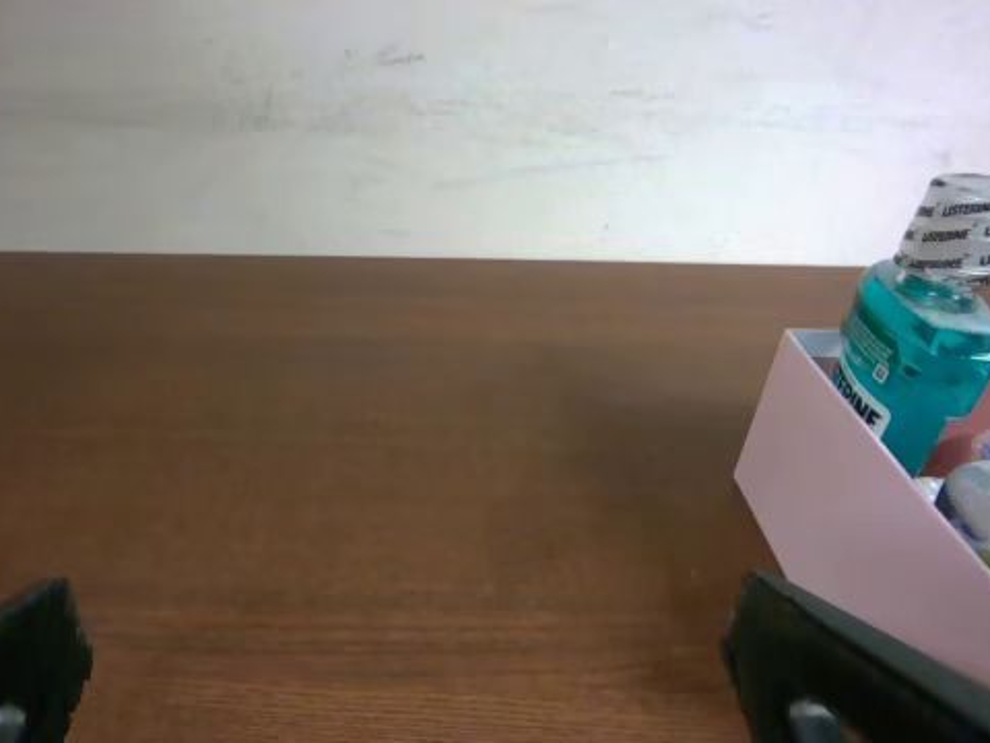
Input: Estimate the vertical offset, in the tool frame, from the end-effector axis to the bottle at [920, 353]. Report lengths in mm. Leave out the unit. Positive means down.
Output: 26
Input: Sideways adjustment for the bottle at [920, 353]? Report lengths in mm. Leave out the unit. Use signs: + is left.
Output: -183
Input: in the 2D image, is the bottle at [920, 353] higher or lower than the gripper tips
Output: higher
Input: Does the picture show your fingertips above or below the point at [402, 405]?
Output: below
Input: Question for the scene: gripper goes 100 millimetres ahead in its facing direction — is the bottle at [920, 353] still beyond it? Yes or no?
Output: yes
